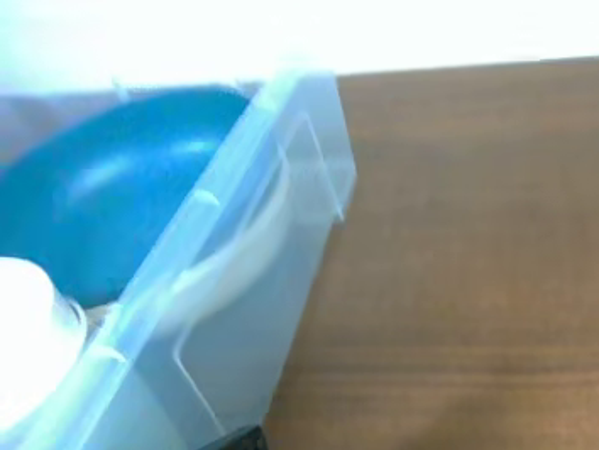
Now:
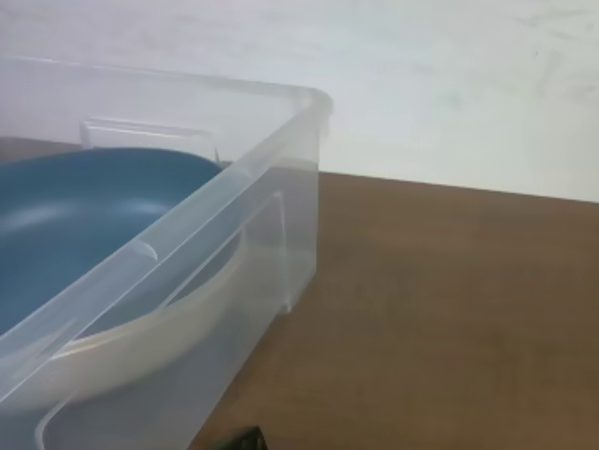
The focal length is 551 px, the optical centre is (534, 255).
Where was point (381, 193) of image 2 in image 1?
[403, 85]
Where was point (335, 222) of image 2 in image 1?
[366, 123]
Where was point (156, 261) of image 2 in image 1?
[220, 206]
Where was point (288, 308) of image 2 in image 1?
[340, 216]
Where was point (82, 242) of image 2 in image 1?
[150, 187]
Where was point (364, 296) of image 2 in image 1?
[407, 192]
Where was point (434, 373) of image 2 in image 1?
[482, 253]
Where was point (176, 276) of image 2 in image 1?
[238, 213]
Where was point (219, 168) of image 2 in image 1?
[244, 99]
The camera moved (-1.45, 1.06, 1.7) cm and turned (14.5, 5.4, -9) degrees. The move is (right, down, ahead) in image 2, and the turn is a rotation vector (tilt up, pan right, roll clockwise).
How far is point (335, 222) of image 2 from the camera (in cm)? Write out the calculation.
Same point in image 1: (366, 123)
Lens distortion: small
With the camera's turn undone = (366, 123) rotated by (-14.5, -5.4, 9) degrees = (326, 234)
Parallax in y = 234 - 222 = 12 px
Pixels from centre = 234 - 255 = -21 px
Depth = (focal length * move down - pixels from centre * move ahead) / parallax = (551 * 1.06 - (-21) * 1.7) / 12 = (584.06 - (-35.7)) / 12 = 619.76 / 12 = 51.6 cm
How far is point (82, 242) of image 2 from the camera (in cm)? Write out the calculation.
Same point in image 1: (150, 187)
Lens distortion: too large to triangulate
Estimated depth ~ 36.9 cm
